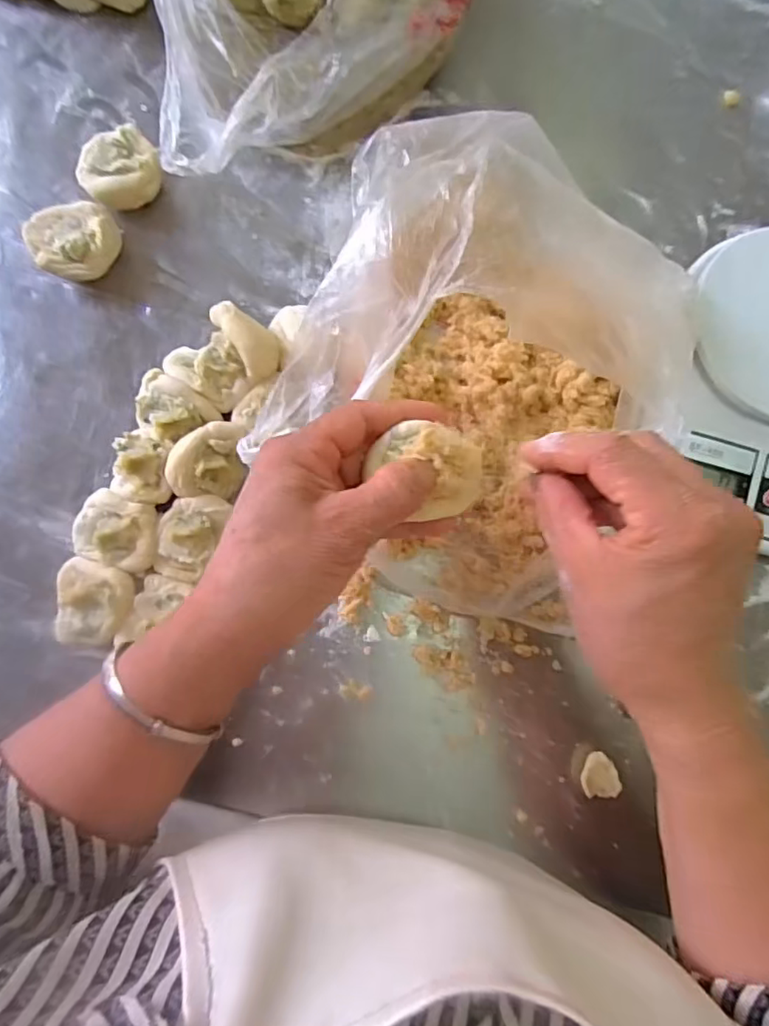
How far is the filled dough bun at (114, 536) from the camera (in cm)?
35.4
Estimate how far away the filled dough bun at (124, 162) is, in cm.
38.1
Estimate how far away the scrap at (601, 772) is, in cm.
35.7
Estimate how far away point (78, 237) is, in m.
0.357
